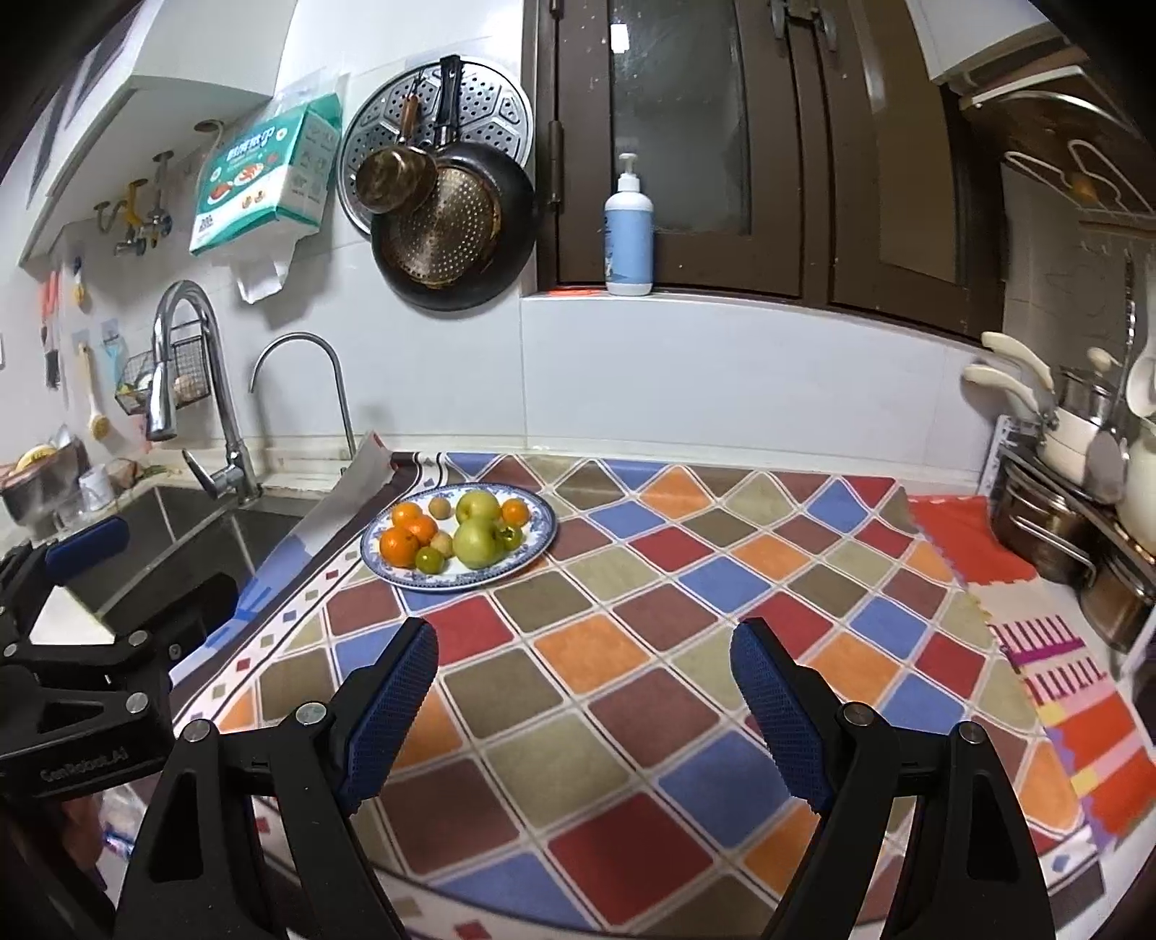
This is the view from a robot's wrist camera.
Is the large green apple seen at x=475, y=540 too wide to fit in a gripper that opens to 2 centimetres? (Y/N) Y
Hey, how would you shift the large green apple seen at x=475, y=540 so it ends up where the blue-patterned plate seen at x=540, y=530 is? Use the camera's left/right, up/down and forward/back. 5.4 centimetres right, 0.5 centimetres up and 7.0 centimetres forward
